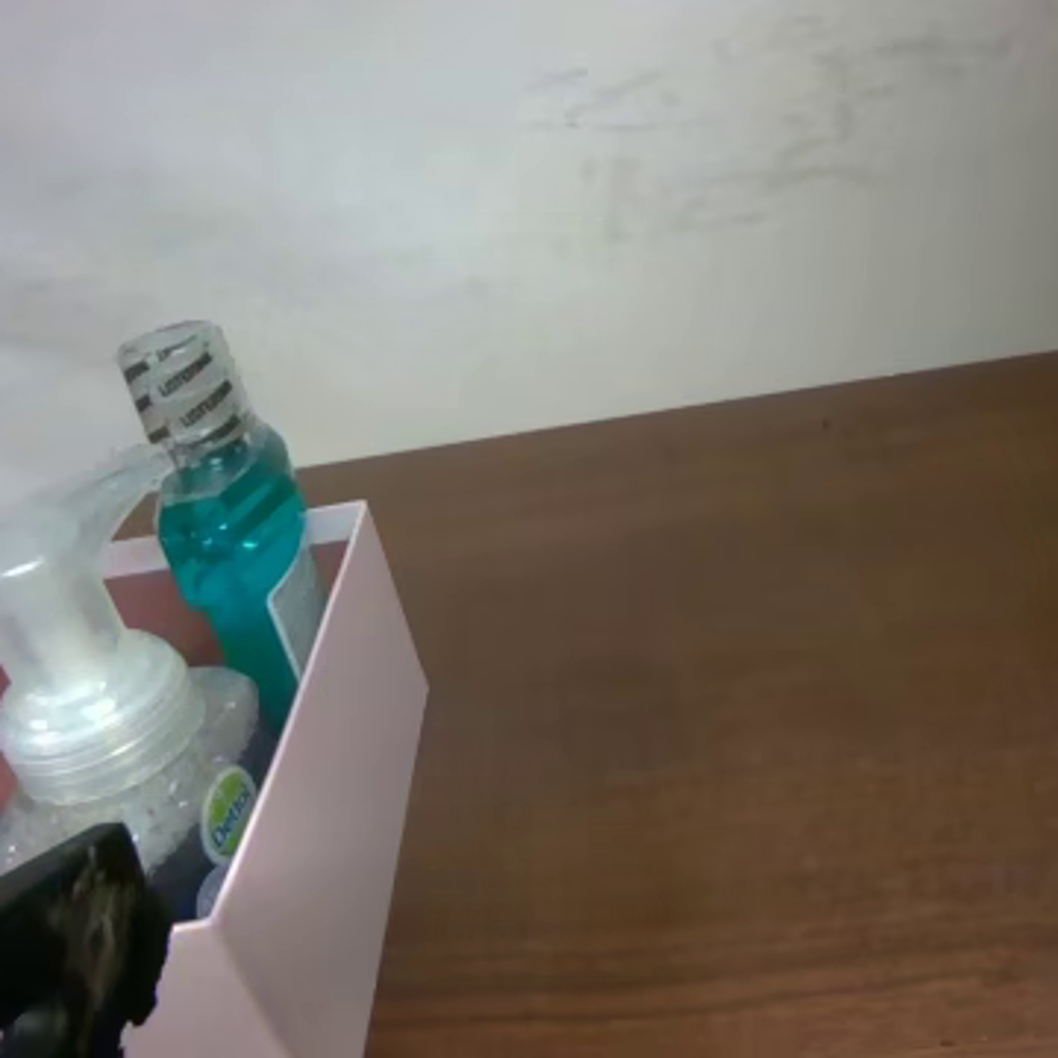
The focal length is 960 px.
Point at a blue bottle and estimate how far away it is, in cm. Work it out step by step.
Location: (230, 530)
Opposite edges: (166, 552), (303, 507)
Apparent size = √((303 - 166)² + (552 - 507)²) = 144 px
True size ≈ 4.5 cm
Depth = focal length · true size / apparent size = 960 · 4.5 / 144 = 30.0 cm
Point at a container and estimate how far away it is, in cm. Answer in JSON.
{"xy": [333, 771], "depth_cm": 28.4}
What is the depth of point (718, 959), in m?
0.275
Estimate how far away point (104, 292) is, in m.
0.590
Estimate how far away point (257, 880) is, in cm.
22.3
